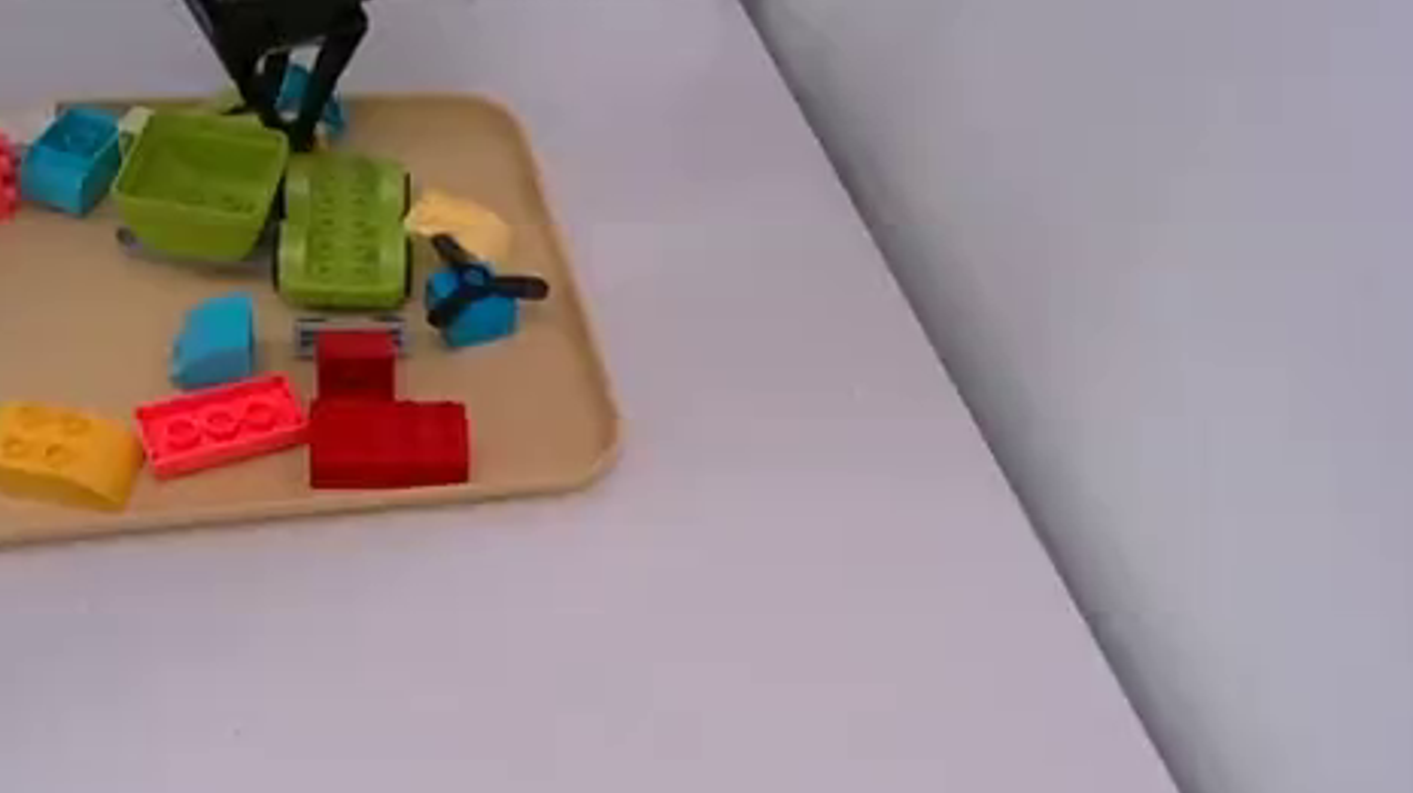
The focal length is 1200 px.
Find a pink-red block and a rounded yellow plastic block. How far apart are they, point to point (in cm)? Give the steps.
Pink-red block: at (235, 423), depth ≈ 48.2 cm
Rounded yellow plastic block: at (41, 454), depth ≈ 45.0 cm
Difference across the image ≈ 6.7 cm
Depth difference = 48.2 − 45.0 = 3.2 cm
Total distance = √(difference across the image² + depth difference²) = √(6.7² + 3.2²) = 7.4 cm
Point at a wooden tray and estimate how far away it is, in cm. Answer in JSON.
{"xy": [25, 305], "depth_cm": 52.2}
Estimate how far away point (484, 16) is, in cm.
71.4
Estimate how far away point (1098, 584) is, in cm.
53.2
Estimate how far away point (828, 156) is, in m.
0.725
